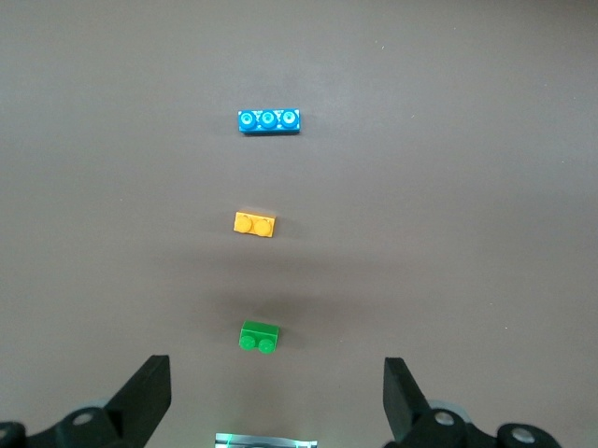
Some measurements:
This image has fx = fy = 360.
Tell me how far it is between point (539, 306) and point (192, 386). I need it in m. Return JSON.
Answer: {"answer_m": 0.654}
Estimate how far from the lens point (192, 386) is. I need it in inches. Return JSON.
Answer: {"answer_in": 26.5}
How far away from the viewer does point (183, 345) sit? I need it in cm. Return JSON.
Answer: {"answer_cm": 65.9}
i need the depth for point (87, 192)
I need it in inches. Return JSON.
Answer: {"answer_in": 24.0}
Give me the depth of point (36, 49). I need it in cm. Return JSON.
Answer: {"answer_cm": 57.0}
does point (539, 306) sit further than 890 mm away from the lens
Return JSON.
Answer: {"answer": false}
